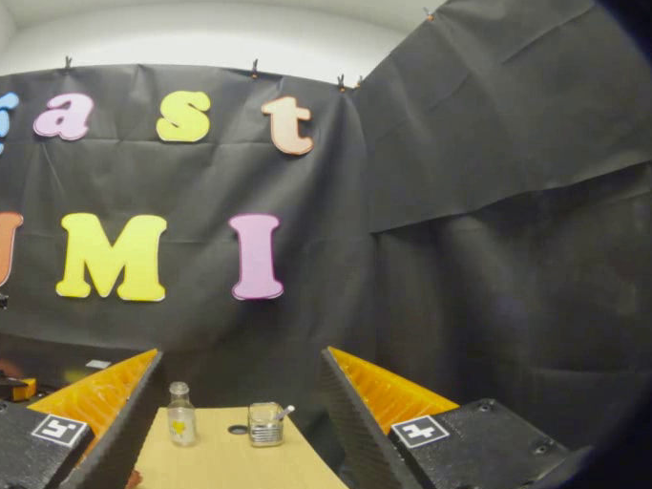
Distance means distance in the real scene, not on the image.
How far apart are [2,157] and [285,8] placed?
2028mm

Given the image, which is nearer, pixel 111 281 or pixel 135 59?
pixel 111 281

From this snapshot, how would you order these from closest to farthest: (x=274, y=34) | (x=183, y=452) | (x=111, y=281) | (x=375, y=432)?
1. (x=375, y=432)
2. (x=183, y=452)
3. (x=111, y=281)
4. (x=274, y=34)

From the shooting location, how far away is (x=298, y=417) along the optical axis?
896mm

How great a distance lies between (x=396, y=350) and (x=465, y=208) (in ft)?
1.67

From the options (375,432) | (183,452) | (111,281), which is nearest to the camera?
(375,432)

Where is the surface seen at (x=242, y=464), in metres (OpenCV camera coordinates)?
(-0.127, 0.531, 0.473)

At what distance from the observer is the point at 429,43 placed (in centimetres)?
74.8

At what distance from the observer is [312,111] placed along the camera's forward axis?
1.12 metres

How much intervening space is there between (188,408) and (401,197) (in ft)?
2.84

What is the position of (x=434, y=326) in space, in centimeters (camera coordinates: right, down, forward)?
(31.2, 24.8, 78.5)

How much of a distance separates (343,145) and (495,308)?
0.83 meters

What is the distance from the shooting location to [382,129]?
39.68 inches

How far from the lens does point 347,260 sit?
102.0 cm

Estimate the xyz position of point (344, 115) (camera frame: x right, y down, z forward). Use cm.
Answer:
(10.2, -58.8, 115.2)

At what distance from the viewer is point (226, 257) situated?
900 millimetres

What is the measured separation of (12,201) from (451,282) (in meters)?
1.36

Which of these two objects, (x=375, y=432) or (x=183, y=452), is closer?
(x=375, y=432)

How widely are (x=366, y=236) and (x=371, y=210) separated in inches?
4.06

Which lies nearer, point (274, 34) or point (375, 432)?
point (375, 432)

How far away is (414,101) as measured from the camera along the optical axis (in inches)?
33.63

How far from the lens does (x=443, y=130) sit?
2.518 ft

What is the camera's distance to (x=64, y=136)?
0.70m
